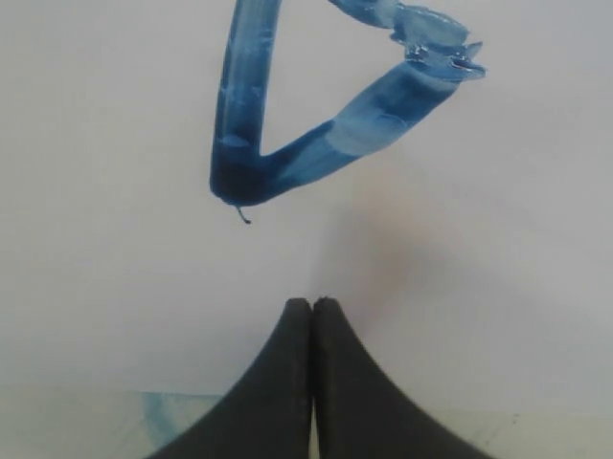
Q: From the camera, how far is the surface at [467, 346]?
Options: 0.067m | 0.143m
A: 0.143m
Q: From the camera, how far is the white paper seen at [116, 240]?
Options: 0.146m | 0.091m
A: 0.146m
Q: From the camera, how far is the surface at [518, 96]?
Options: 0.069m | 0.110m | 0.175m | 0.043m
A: 0.175m
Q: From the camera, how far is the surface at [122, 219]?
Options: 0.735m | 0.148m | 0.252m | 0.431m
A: 0.148m
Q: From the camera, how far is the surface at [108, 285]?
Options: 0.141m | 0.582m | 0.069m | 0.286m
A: 0.141m
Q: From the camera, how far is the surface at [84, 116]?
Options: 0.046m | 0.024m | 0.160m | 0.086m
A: 0.160m
